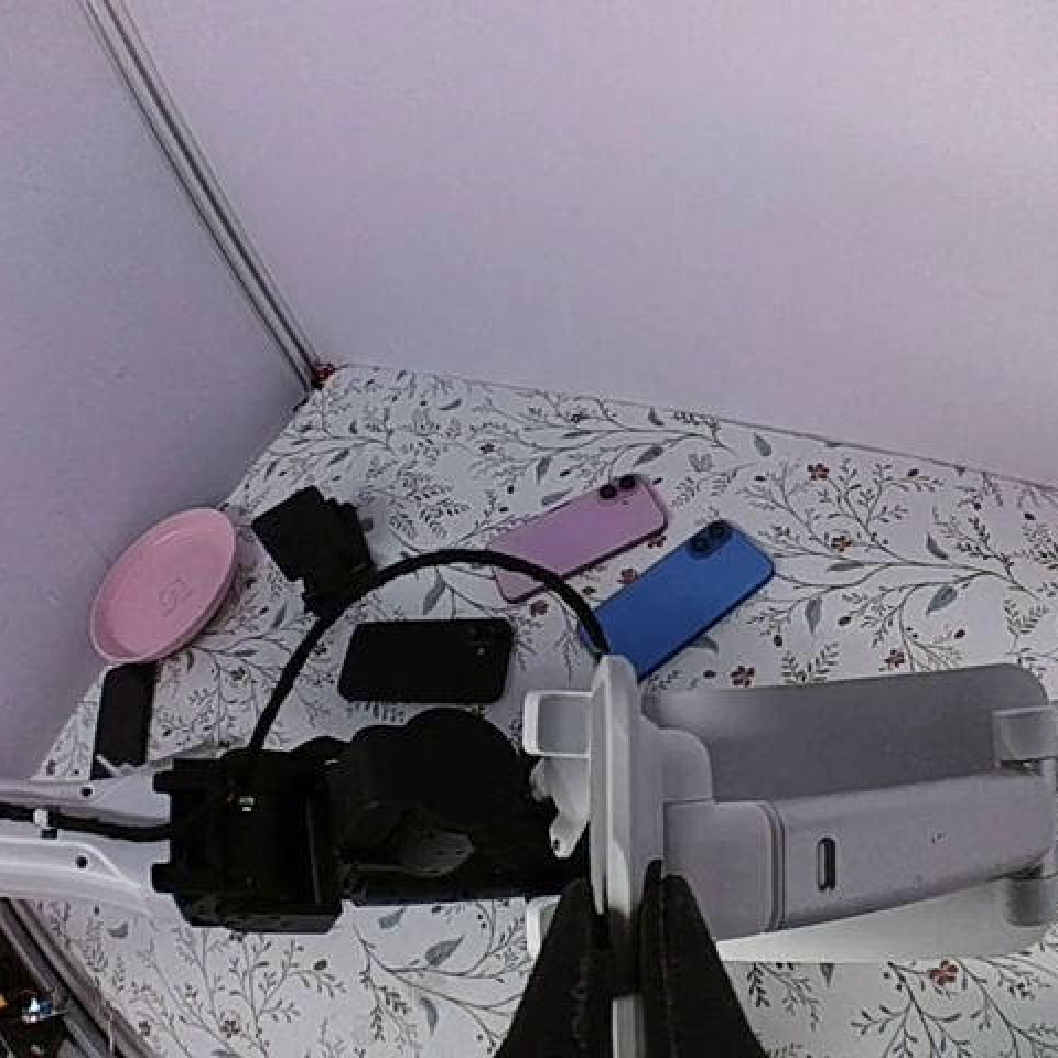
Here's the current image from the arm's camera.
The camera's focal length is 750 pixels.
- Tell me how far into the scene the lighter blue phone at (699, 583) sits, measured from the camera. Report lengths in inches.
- around 22.0 in
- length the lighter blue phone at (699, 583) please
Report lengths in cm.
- around 13.5 cm
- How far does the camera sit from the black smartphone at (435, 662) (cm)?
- around 57.0 cm
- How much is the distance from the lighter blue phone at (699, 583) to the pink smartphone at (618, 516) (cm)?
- around 9.8 cm
